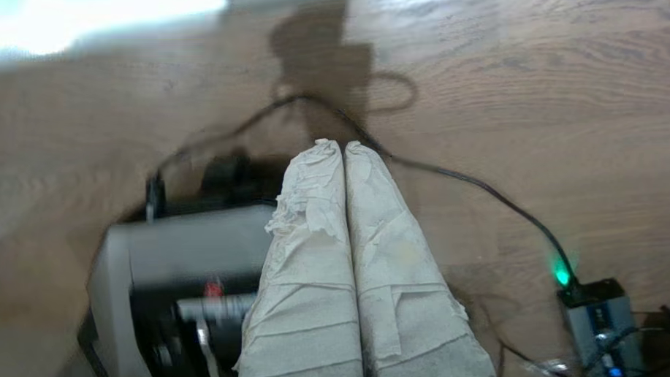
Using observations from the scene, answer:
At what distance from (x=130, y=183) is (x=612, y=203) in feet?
2.775

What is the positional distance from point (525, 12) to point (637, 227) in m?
0.407

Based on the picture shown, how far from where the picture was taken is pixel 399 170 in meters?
0.797

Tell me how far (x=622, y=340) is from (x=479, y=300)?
0.276 metres

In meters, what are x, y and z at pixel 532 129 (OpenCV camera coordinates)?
(0.302, -0.090, 0.743)

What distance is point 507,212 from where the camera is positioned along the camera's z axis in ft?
2.679

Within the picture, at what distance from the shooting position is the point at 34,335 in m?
1.062

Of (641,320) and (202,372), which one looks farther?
(641,320)

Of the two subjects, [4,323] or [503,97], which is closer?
[503,97]

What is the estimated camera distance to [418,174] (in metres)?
0.799

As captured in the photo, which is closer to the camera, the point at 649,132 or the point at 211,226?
the point at 211,226

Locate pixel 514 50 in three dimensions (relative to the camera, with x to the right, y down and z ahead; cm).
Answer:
(25.8, -19.9, 69.4)

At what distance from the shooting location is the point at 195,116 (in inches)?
31.40

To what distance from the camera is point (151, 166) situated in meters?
0.856

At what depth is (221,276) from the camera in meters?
0.625

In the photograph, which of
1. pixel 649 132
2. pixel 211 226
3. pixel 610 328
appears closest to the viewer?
pixel 211 226

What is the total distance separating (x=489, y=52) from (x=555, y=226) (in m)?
0.324

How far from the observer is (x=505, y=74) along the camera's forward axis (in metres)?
0.710

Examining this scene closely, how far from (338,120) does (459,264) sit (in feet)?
1.160

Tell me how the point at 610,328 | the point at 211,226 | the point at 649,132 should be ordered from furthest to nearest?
the point at 610,328 → the point at 649,132 → the point at 211,226

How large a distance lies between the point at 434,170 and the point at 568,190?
0.214m

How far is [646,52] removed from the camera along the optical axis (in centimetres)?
67.5

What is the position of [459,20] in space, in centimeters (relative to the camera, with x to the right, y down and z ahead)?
(17.7, -23.9, 68.4)
